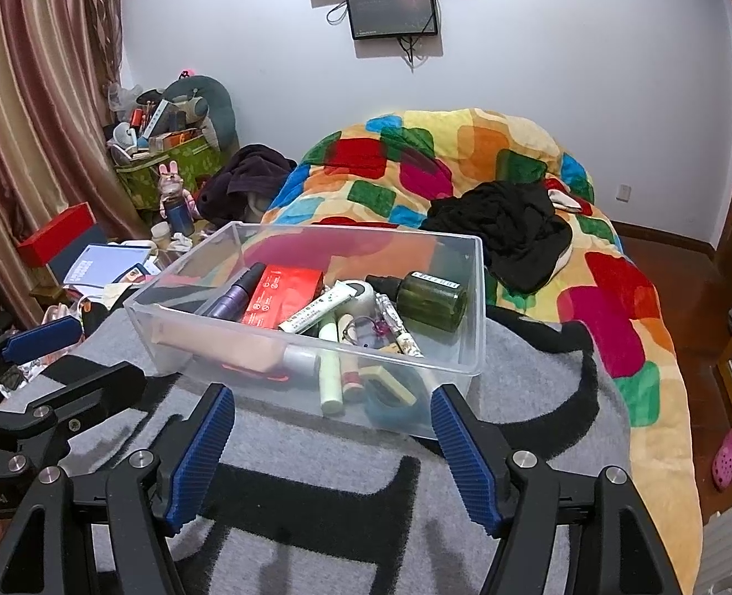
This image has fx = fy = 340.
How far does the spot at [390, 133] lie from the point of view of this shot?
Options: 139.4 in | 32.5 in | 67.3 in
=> 32.5 in
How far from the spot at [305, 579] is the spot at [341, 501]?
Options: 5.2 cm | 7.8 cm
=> 5.2 cm
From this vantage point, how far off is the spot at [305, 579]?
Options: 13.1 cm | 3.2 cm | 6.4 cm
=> 13.1 cm
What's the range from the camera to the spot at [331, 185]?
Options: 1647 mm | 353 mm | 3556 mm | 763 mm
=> 763 mm
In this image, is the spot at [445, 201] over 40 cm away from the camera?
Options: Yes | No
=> Yes
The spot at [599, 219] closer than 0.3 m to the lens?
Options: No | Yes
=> No
